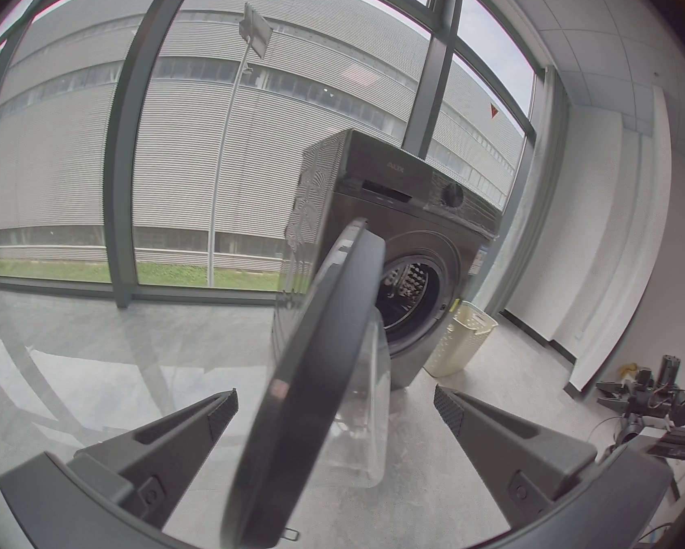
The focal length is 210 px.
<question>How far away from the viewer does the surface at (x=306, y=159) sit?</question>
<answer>59.1 centimeters.</answer>
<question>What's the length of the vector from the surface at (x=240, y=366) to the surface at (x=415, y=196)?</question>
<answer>84.4 centimeters.</answer>
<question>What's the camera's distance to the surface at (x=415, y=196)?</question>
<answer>42.5 centimeters.</answer>
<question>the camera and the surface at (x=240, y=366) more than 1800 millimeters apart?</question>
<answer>Nope.</answer>
